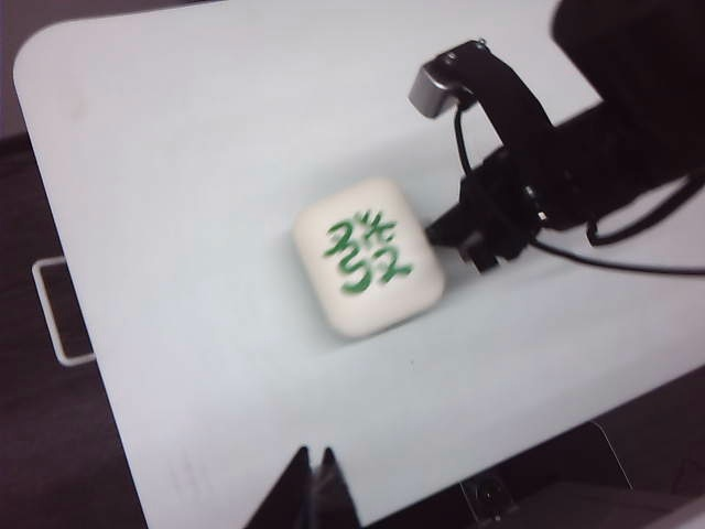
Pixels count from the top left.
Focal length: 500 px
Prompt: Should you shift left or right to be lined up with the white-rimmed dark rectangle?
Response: Left

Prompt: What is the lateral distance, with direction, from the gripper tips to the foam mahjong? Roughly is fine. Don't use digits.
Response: One centimetre to the right

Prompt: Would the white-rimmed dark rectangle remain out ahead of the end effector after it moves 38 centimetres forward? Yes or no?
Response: No

